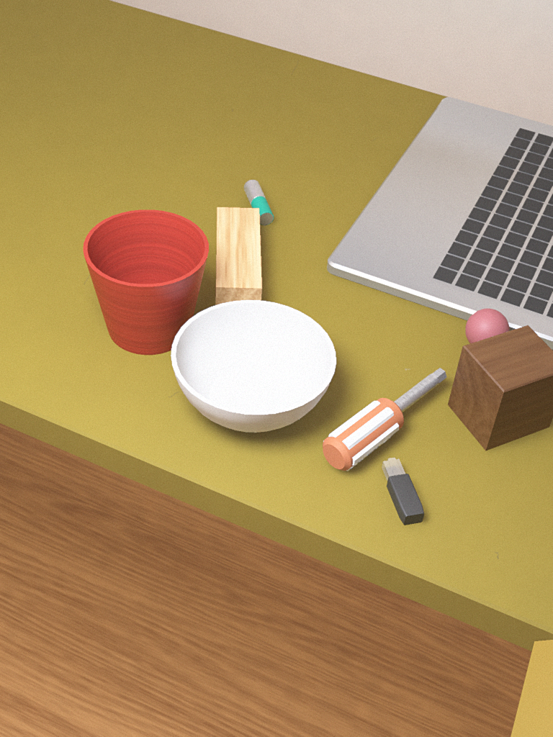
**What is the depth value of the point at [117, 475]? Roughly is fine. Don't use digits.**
one hundred sixty-four centimetres

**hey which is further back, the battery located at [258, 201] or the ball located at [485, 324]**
the battery

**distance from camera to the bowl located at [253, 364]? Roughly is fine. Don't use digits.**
seventy-six centimetres

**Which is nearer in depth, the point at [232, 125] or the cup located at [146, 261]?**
the cup located at [146, 261]

